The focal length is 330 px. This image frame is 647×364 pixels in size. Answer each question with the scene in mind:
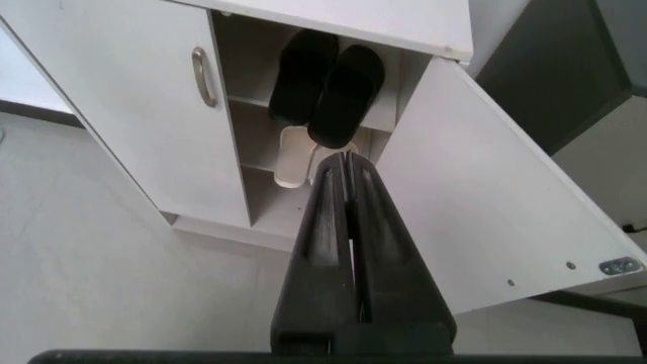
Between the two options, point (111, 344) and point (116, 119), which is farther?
point (111, 344)

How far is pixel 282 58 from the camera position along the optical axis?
0.59 metres

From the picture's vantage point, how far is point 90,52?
0.47m

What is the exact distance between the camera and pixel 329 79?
1.879ft

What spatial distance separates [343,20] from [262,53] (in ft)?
0.93

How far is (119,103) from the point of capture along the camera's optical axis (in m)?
0.56

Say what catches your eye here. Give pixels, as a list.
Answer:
- open door (505, 202)

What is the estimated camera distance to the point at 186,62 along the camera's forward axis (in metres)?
0.46

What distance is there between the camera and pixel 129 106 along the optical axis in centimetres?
56.4

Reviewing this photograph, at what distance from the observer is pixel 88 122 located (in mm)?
622

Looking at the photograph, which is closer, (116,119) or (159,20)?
(159,20)

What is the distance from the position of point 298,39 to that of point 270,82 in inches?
3.68

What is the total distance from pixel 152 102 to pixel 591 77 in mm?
640

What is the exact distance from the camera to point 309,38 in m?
0.60

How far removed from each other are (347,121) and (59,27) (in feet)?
1.41

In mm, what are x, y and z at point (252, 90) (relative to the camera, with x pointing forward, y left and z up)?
(587, 124, 161)

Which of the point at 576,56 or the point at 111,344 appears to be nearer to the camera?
the point at 576,56

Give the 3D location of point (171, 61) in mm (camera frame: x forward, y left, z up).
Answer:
(461, 211, 168)
